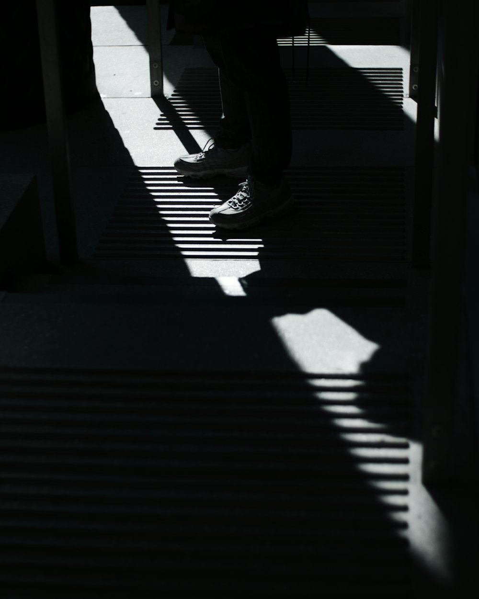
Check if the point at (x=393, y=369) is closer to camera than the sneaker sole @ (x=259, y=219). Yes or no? Yes
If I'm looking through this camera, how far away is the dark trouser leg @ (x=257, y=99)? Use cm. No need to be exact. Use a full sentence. The dark trouser leg @ (x=257, y=99) has a depth from the camera of 396 cm.
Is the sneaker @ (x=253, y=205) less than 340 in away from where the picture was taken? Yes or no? Yes
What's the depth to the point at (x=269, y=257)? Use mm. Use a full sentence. From where the picture was taken, the point at (x=269, y=257) is about 4062 mm away.
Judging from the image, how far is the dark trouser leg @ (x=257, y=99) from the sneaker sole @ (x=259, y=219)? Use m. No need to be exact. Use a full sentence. The dark trouser leg @ (x=257, y=99) and the sneaker sole @ (x=259, y=219) are 0.44 m apart.
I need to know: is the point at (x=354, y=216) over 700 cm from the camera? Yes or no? No
